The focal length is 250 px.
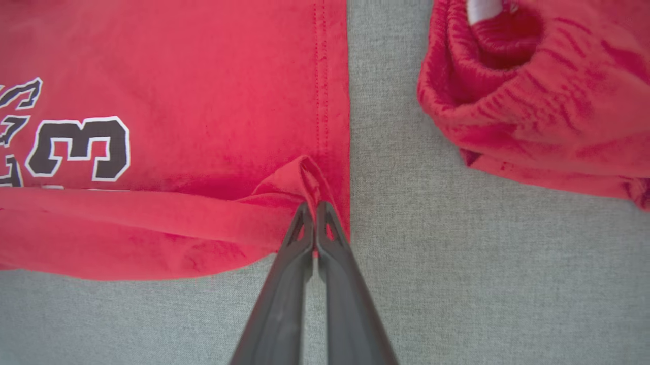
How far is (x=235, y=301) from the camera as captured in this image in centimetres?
15.2

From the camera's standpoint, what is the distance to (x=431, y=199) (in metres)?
0.129

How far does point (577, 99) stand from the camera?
6.3 centimetres

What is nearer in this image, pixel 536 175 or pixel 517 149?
pixel 517 149

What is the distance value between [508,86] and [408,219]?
8.1 centimetres

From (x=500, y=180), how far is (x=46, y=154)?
28.8 cm

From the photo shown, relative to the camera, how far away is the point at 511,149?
0.302 feet

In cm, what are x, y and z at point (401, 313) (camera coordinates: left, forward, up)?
(-4.2, 13.6, -7.3)

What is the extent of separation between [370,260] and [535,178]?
0.291 feet

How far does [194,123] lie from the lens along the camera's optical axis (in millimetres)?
149

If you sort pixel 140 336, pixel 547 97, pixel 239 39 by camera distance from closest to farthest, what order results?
1. pixel 547 97
2. pixel 239 39
3. pixel 140 336

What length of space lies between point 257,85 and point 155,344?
0.189 meters

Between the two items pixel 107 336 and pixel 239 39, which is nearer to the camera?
pixel 239 39

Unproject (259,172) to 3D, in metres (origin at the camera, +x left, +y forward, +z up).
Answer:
(0.037, 0.141, 0.005)

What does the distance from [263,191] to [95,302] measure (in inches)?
6.54

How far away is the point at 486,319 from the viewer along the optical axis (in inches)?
5.08

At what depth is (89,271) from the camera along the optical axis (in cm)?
16.0

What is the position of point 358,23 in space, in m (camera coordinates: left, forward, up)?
(-0.018, 0.136, 0.087)

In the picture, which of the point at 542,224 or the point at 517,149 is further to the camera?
the point at 542,224

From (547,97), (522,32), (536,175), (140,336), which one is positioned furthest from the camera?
(140,336)

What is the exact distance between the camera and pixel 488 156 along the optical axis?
110mm

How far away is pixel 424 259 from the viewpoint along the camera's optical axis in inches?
5.17

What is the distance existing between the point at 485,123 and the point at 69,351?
0.306 meters
